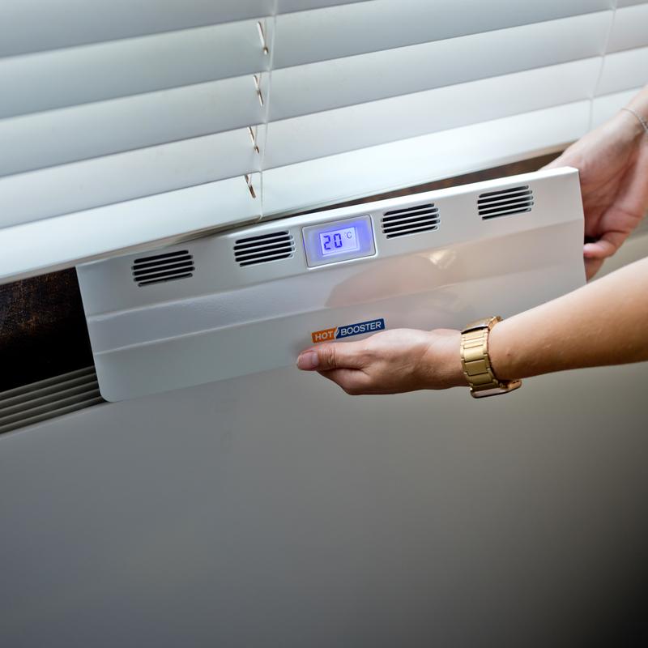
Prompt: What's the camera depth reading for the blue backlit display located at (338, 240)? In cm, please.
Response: ~98.2 centimetres

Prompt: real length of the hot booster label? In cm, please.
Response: ~6.7 centimetres

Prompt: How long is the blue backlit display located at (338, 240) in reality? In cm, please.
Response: ~6.3 centimetres

